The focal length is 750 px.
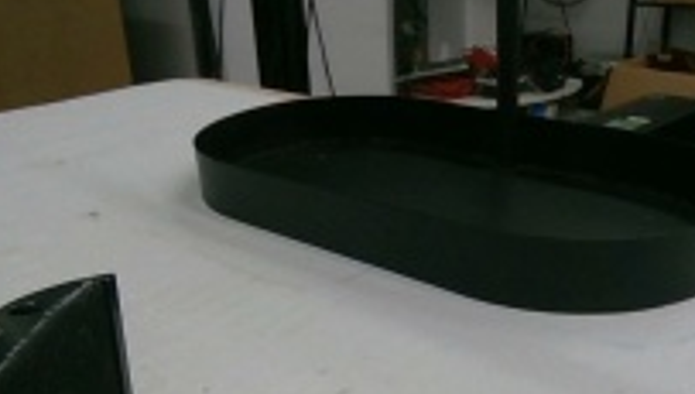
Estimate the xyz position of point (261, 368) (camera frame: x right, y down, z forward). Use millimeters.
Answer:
(-28, 57, 247)

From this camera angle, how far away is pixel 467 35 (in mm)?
3131

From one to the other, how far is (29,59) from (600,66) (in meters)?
2.277

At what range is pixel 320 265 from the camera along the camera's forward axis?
0.317m

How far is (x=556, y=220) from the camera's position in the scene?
0.352 meters

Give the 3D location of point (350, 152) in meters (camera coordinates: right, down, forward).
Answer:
(0.003, -0.027, 0.473)

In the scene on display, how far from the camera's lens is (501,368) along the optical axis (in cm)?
23.0

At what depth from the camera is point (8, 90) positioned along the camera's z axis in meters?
1.816

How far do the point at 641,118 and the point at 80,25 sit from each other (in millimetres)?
1360

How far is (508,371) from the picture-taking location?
229 millimetres

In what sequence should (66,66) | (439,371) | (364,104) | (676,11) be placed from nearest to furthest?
(439,371), (364,104), (66,66), (676,11)

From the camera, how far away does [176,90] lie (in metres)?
0.688

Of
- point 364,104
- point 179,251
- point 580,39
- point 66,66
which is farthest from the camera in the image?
point 580,39

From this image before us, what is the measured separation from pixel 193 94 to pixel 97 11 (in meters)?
1.421

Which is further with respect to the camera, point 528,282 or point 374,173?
point 374,173

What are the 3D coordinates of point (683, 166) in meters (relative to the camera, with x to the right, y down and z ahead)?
(0.165, -0.015, 0.358)

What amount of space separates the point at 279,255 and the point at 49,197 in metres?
0.175

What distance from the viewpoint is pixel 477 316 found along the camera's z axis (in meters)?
0.266

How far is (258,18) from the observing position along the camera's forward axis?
4.960ft

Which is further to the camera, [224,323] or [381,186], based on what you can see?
[381,186]

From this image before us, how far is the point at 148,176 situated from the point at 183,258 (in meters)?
0.137

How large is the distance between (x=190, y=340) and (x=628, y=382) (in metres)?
0.151

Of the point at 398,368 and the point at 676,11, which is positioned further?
the point at 676,11
